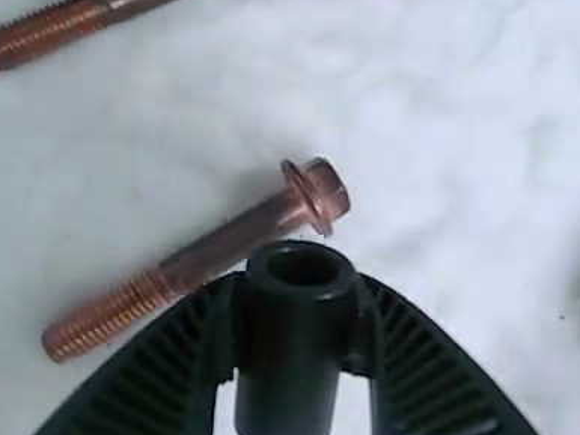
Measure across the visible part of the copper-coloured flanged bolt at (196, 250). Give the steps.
True size ≈ 6.5 cm
Edges: (73, 311), (341, 180)
Size in the image = √((341 − 73)² + (311 − 180)²) = 298 px
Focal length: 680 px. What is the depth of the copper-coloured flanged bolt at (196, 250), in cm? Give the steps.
Distance from the camera = focal length × true size ÷ size in the image = 680 × 6.5 ÷ 298 = 14.8 cm
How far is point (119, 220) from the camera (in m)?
0.157
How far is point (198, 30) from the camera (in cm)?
16.8
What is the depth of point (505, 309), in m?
0.170
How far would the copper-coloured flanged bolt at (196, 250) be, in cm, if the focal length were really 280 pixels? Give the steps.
Distance from the camera = focal length × true size ÷ size in the image = 280 × 6.5 ÷ 298 = 6.1 cm
